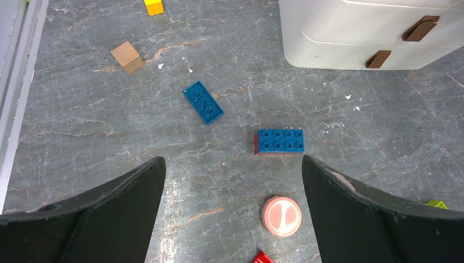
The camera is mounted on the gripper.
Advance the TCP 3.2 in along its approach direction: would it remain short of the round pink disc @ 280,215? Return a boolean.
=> false
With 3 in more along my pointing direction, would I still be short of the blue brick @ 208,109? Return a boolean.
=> true
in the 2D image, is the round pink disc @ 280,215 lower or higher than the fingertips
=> The round pink disc @ 280,215 is lower in the 2D image.
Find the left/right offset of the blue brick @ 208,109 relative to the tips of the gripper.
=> Best guess: 1.5 in to the left.
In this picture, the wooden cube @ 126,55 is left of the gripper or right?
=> Left, that's it.
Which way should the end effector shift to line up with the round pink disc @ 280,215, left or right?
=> Hmm, right.
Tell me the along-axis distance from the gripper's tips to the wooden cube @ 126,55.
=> 8.8 in ahead.
